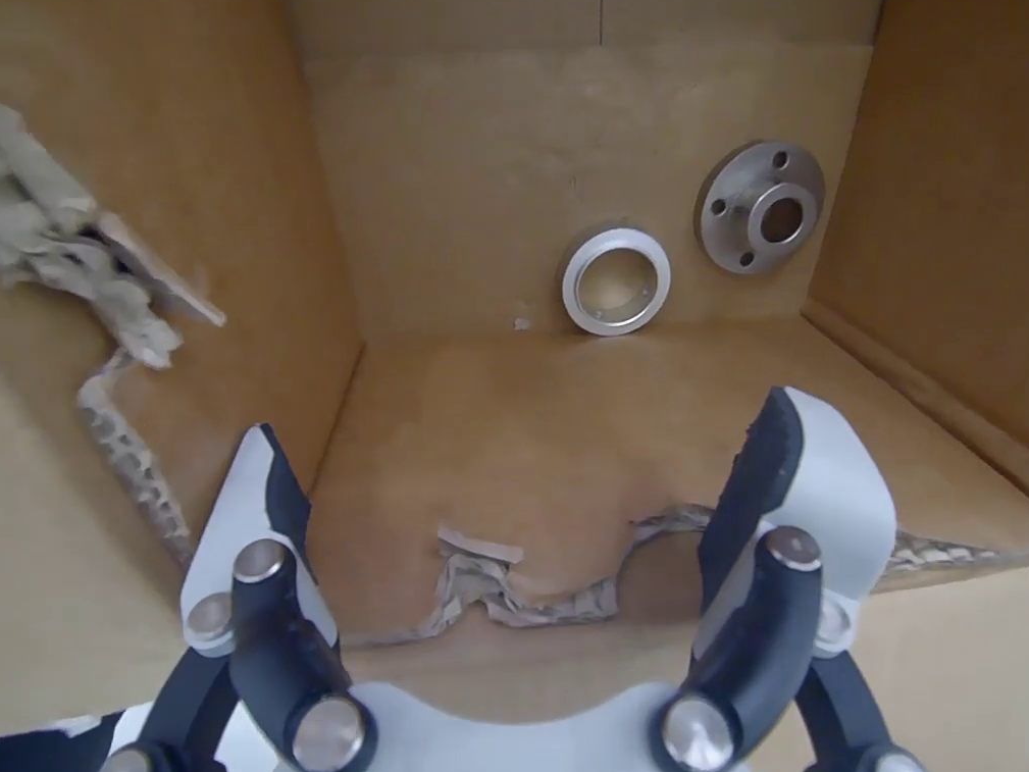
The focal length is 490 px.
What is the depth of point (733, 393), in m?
0.18
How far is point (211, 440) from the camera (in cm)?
9.8
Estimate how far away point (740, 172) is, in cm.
19.8
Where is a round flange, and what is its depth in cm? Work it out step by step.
Pixel: (758, 210)
Opposite edges: (710, 257), (812, 155)
Span in pixels = sqrt((812 - 710)^2 + (257 - 155)^2) = 144 px
Real span: about 5.9 cm
Depth = focal length * real span / span in pixels = 490 * 5.9 / 144 = 20.1 cm
